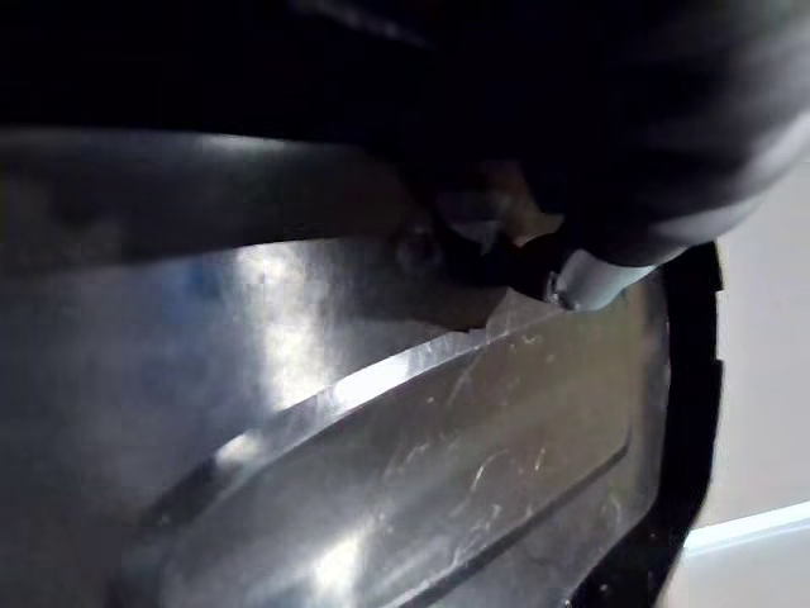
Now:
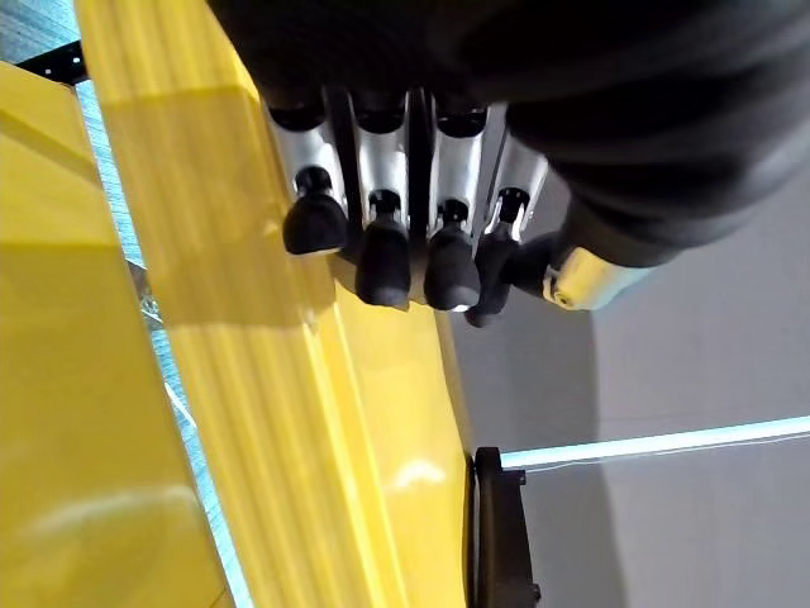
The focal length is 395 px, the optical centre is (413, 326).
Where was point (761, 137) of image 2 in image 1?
on the gripper
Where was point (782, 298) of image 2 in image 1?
out of view
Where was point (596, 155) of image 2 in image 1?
on the gripper
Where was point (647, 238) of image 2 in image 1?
on the gripper
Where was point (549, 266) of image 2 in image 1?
on the gripper
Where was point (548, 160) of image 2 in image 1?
on the gripper
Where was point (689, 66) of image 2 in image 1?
on the gripper
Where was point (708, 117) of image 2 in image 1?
on the gripper
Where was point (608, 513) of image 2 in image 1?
out of view
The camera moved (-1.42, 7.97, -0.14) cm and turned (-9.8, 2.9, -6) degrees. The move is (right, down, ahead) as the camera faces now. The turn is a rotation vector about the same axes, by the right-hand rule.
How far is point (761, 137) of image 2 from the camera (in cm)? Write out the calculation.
Same point in image 1: it moves with the camera, so can't triangulate
Estimated depth ≈ 4.4 cm
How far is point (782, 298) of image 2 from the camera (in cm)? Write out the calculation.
Same point in image 1: out of view, so can't triangulate
Estimated depth ≈ 67.0 cm
